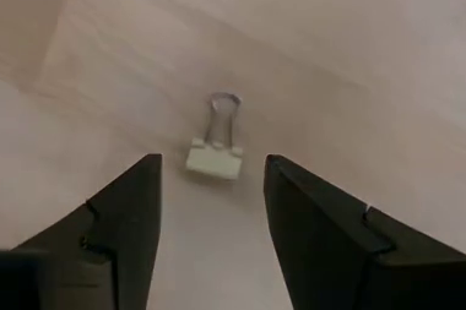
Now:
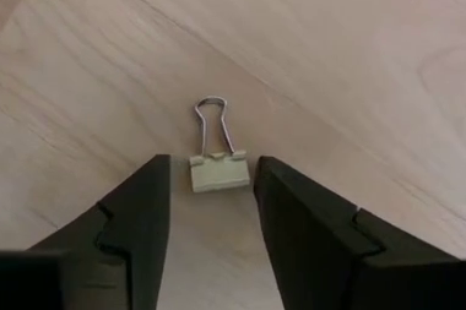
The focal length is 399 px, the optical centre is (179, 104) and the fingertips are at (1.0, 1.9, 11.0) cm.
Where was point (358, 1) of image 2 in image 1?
out of view
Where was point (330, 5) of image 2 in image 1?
out of view
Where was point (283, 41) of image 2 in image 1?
[301, 11]
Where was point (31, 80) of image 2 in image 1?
[80, 88]
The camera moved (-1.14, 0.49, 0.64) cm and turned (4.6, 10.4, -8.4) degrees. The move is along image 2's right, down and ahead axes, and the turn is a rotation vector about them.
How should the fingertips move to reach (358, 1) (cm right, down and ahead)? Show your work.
Match in image 1: out of view, so can't triangulate
Depth ~ 10.6 cm
Right of the camera = (x - centre x) * depth / focal length = (358 - 179) * 10.6 / 399 = 4.8 cm
Down from the camera = (y - centre y) * depth / focal length = (1 - 104) * 10.6 / 399 = -2.7 cm
Offset = (right, down, depth) - fingertips = (4.8, -2.7, 10.6) - (1.0, 1.9, 11.0) = (3.8, -4.6, -0.4) cm
Between the fingers? no
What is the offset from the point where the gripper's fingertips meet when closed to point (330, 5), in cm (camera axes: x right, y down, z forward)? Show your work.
Match in image 1: out of view, so can't triangulate
Depth ~ 10.6 cm
Right of the camera = (x - centre x) * depth / focal length = (330 - 179) * 10.6 / 399 = 4.0 cm
Down from the camera = (y - centre y) * depth / focal length = (5 - 104) * 10.6 / 399 = -2.6 cm
Offset = (right, down, depth) - fingertips = (4.0, -2.6, 10.6) - (1.0, 1.9, 11.0) = (3.0, -4.5, -0.4) cm
Between the fingers? no
